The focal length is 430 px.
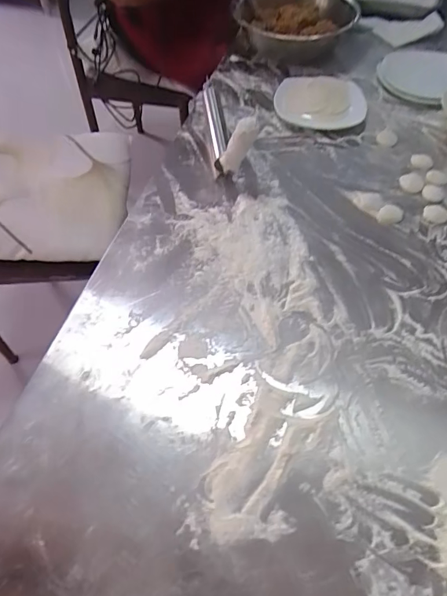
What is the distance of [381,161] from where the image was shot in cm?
78.1

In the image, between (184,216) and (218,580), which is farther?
(184,216)

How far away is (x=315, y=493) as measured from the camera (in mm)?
459

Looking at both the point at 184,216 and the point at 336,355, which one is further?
the point at 184,216

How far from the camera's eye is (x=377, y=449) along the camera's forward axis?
487 mm

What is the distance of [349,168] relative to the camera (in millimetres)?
768

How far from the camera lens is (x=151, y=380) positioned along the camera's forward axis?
54.3cm

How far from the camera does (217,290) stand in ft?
2.05

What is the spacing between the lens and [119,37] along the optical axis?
128.9 centimetres

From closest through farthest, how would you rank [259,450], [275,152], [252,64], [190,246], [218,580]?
[218,580] < [259,450] < [190,246] < [275,152] < [252,64]

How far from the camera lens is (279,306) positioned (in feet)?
1.98

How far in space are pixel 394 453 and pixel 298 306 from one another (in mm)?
221

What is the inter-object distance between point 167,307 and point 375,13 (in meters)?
1.03

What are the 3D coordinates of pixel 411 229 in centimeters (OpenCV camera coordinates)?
(30.7, -11.2, 68.4)

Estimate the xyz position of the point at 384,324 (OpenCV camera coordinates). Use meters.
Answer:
(0.221, 0.036, 0.581)

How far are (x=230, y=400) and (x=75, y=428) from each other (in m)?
0.18

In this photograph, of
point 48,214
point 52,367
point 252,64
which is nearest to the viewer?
point 52,367

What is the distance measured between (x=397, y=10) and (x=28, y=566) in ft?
4.62

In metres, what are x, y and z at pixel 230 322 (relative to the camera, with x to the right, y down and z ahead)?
(0.010, 0.035, 0.594)

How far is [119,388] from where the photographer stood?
54.0cm

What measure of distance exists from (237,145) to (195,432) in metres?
0.44

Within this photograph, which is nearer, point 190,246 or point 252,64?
point 190,246

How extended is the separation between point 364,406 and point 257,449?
5.57 inches
